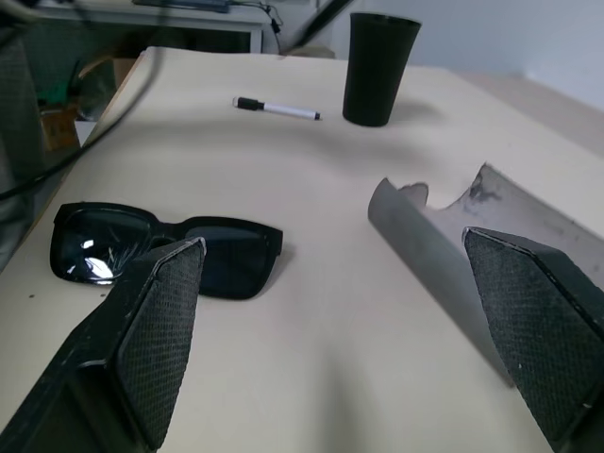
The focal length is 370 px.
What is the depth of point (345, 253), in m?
0.26
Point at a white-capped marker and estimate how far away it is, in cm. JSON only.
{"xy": [276, 109], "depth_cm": 46.4}
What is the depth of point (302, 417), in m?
0.16
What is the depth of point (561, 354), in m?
0.07
